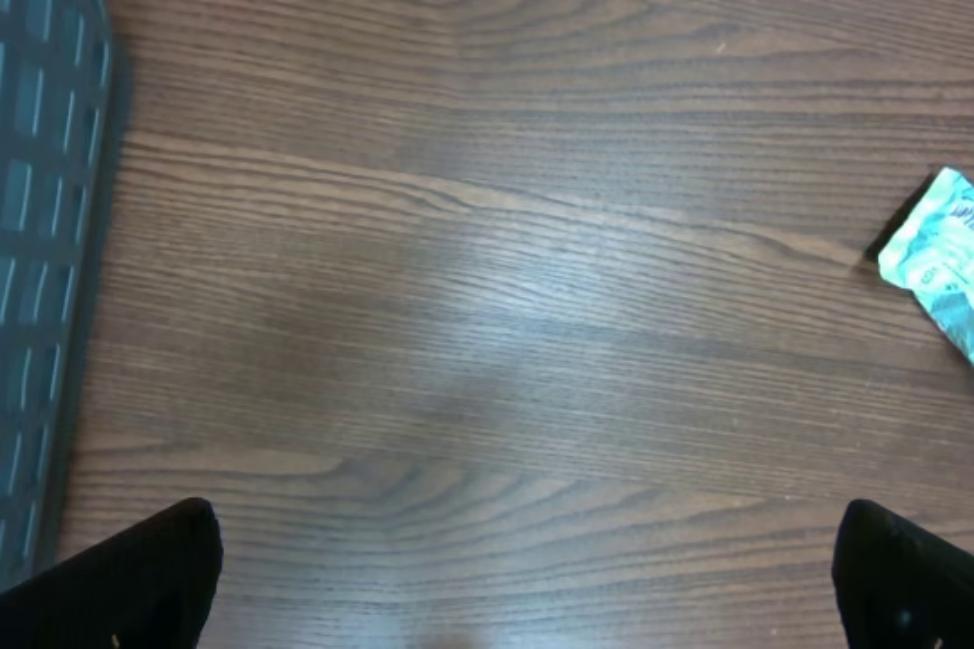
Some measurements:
distance from fingertips to the blue-green printed packet at [955, 258]? Round it.
About 0.37 m

